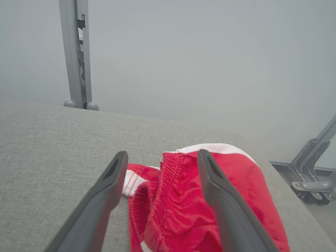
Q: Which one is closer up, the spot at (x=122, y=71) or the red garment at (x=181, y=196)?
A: the red garment at (x=181, y=196)
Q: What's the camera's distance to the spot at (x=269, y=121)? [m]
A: 0.687 meters
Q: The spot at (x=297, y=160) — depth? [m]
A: 0.790 meters
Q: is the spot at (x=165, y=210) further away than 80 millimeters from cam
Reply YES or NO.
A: YES
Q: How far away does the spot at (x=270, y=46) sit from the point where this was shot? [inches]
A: 21.4 inches
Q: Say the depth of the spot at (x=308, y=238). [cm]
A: 19.1 centimeters
